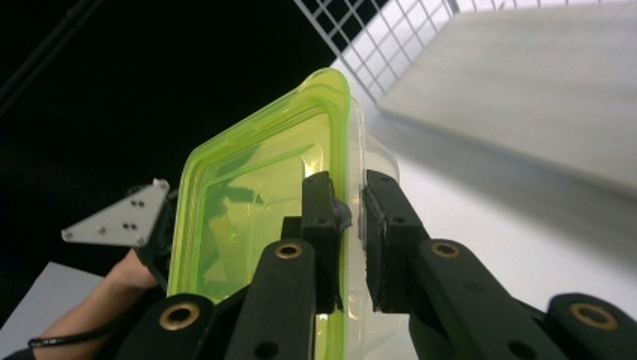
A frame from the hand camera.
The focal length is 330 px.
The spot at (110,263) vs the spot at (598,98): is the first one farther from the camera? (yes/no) Yes
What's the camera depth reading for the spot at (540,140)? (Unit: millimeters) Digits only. 237
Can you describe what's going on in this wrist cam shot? Black gripper fingers are at the rim of a clear container with a translucent green lid, over a white surface. A pale flat panel and a wire grid are at the upper right, and the background at the upper left is dark. Someone's forearm and a light metal bracket show at the lower left.
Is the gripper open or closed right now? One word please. Closed
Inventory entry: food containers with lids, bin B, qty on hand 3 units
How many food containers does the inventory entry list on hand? 3 units
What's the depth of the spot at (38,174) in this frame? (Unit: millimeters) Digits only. 1017
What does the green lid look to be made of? Translucent plastic
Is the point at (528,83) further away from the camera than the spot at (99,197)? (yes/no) No
